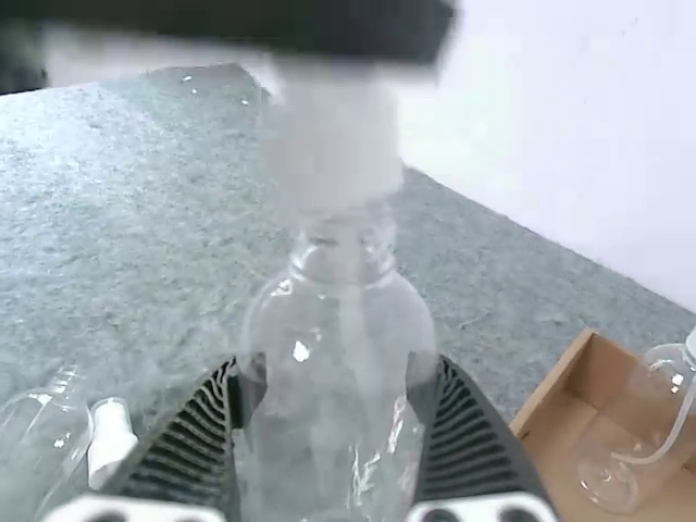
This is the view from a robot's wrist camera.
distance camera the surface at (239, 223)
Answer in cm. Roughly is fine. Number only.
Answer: 42
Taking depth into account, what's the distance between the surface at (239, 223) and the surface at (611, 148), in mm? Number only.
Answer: 320
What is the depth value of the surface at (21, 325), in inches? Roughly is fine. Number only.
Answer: 12
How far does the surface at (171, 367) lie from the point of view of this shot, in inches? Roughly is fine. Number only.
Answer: 12
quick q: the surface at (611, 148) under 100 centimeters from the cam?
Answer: Yes.
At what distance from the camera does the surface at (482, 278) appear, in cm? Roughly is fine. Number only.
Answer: 42
